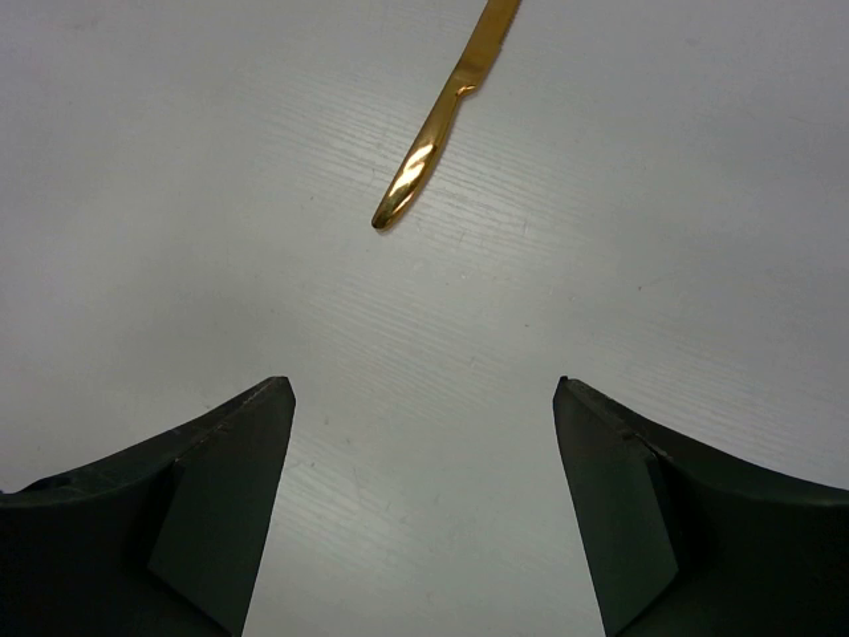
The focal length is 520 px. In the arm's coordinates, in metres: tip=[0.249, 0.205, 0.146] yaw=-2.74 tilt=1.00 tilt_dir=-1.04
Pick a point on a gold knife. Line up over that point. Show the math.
Gold knife: pixel (475, 63)
Spot straight below the gripper: (479, 387)
Gap right in the image ≈ 0.003 m
Gap up in the image ≈ 0.191 m
Image right, in the arm's axes = (cos(yaw), sin(yaw)) = (cos(-2.74), sin(-2.74)) = (-0.920, -0.391)
Image up, in the arm's axes = (-sin(yaw), cos(yaw)) = (0.391, -0.920)
Move = gap right * image right + gap up * image up = 0.003 * (-0.920, -0.391) + 0.191 * (0.391, -0.920) = (0.072, -0.177) m
Goal = tip + move = (0.249, 0.205) + (0.072, -0.177) = (0.321, 0.028) m
Length of the move = sqrt(0.072^2 + (-0.177)^2) = 0.191 m
Lined up to begin with (within 0.02 m)? 0.191 >= 0.02, so no
